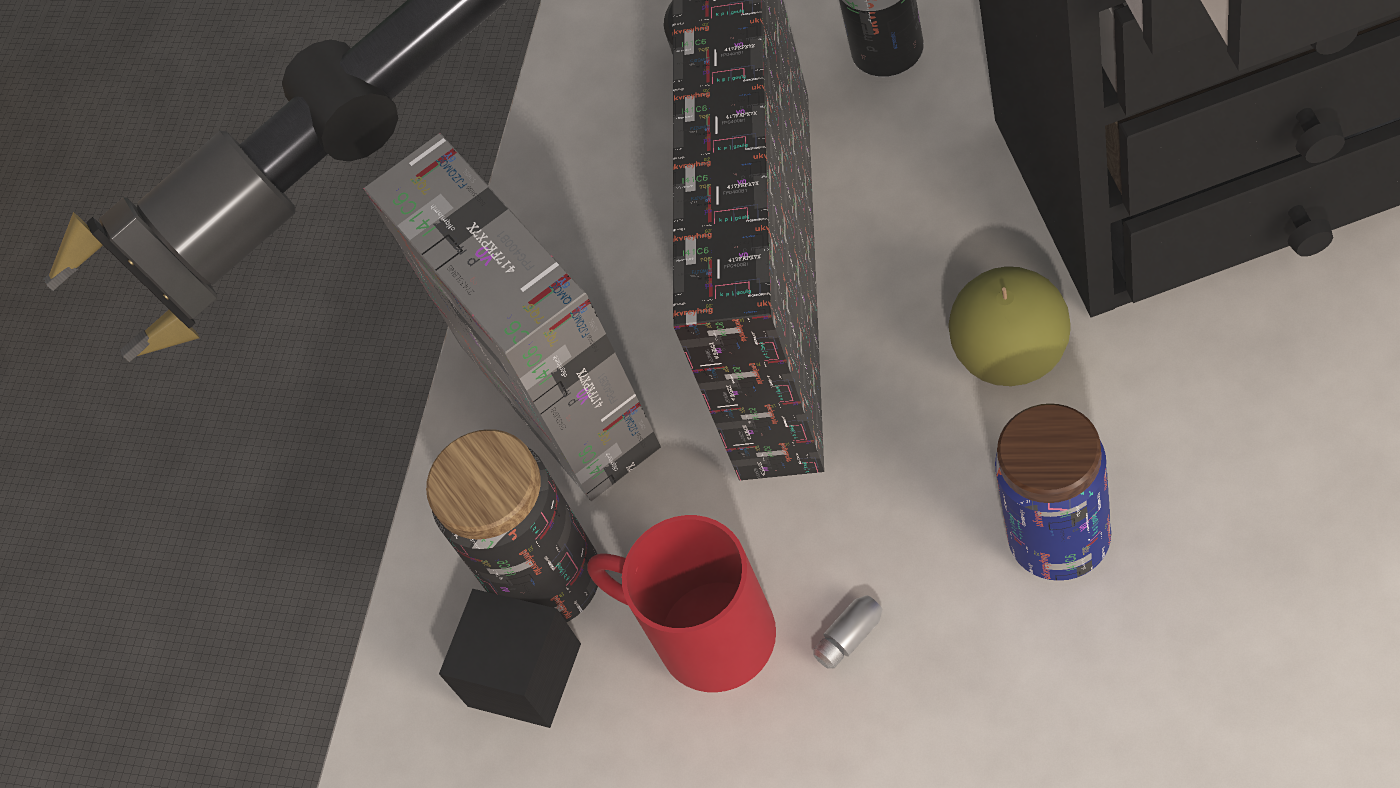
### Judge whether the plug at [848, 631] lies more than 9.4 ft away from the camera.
No

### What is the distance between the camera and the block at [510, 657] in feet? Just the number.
4.0

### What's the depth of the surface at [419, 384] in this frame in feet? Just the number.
7.1

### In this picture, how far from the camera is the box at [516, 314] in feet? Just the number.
3.8

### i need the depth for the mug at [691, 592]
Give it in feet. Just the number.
4.2

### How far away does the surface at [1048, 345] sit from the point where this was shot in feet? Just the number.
4.1

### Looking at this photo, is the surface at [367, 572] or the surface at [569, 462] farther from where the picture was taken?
surface at [367, 572]

